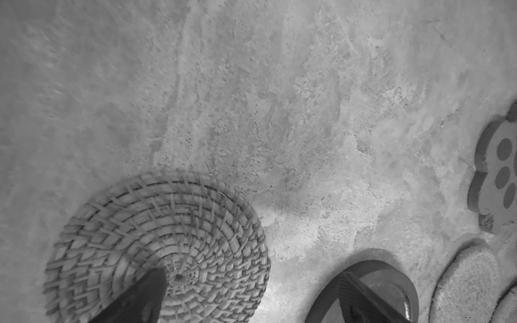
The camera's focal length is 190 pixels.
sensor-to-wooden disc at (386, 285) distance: 0.147 metres
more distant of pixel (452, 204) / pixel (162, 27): Pixel (452, 204)
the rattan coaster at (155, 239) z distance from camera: 0.091 metres
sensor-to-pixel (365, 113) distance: 0.135 metres
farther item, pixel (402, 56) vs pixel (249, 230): Pixel (402, 56)
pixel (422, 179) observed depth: 0.163 metres
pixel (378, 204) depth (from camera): 0.147 metres
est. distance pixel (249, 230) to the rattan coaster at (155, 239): 0.048 metres
